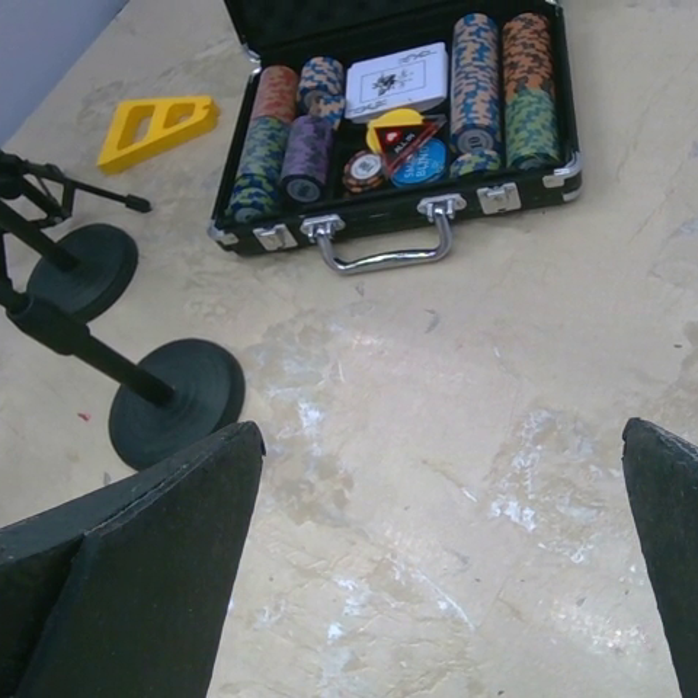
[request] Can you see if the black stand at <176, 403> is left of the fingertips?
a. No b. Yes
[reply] b. Yes
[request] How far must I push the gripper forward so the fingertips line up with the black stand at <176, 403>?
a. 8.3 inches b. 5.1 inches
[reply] a. 8.3 inches
